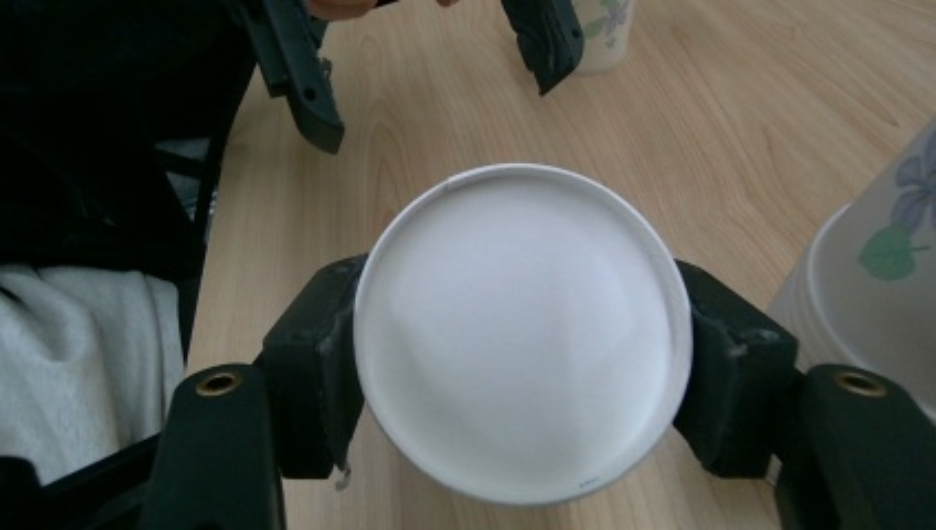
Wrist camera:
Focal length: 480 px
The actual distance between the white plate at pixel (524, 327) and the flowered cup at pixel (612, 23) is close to 28.8 cm.
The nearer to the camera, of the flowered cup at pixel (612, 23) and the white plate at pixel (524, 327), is the white plate.
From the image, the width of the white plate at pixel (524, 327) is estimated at 5.2 cm.
